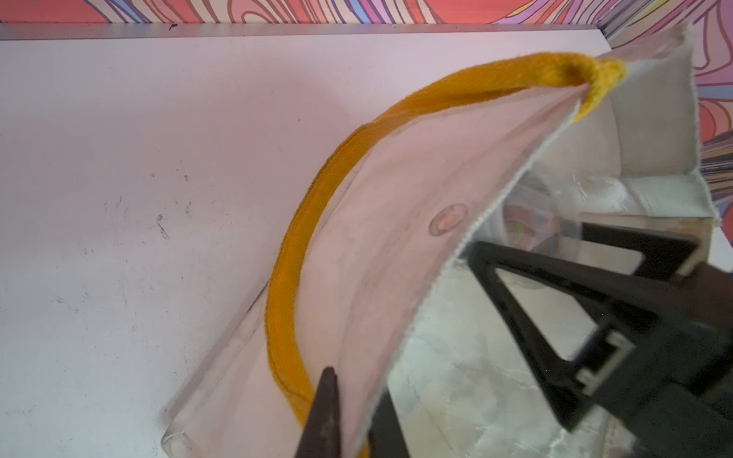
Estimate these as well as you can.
[request] Work out how far the spot at (53, 219) is from the camera's viewpoint.
A) 25 centimeters
B) 13 centimeters
[reply] A) 25 centimeters
[request] How far from the camera would you say the spot at (529, 365) is?
A) 16 centimeters
B) 10 centimeters
[reply] A) 16 centimeters
[request] Does the spot at (541, 14) fall at a range of less than 79 centimeters from the camera?
A) Yes
B) No
[reply] A) Yes
[request] Which of the two, the spot at (237, 213) or the spot at (376, 11), is further from the camera?
A) the spot at (237, 213)
B) the spot at (376, 11)
[reply] B) the spot at (376, 11)
[request] I want to know how far the spot at (700, 325) is from the camera.
A) 11 centimeters
B) 6 centimeters
C) 3 centimeters
D) 2 centimeters
[reply] A) 11 centimeters
[request] What is the distance between the camera and the spot at (19, 31)?
A) 13 centimeters
B) 61 centimeters
C) 28 centimeters
[reply] C) 28 centimeters
